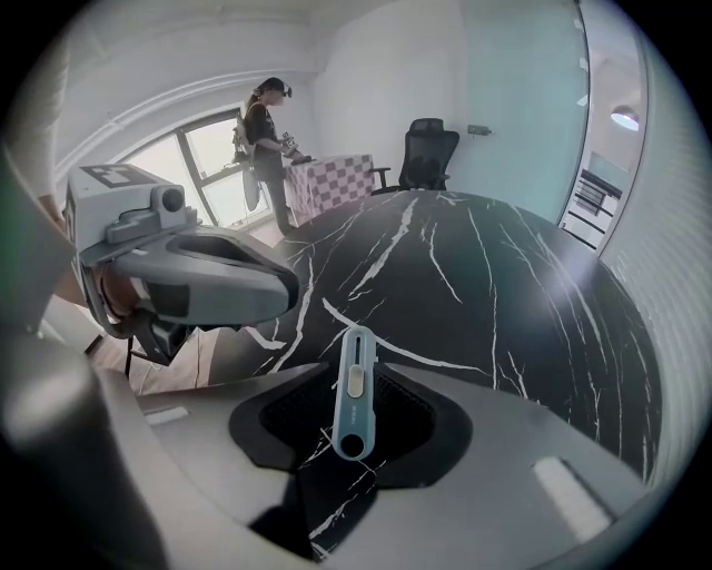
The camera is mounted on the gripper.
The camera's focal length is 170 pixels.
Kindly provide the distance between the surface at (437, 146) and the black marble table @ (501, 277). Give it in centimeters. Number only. 160.1
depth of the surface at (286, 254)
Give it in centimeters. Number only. 29.3
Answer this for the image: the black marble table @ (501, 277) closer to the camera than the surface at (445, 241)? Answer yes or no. yes
